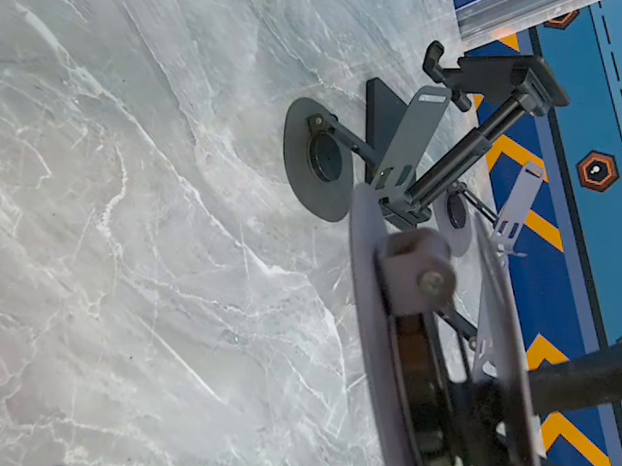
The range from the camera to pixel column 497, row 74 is 42.9 centimeters.
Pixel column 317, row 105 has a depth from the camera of 42.2 centimeters.
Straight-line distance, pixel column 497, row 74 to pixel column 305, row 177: 16.6 centimeters.
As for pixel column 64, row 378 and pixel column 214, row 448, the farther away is pixel column 214, row 448.
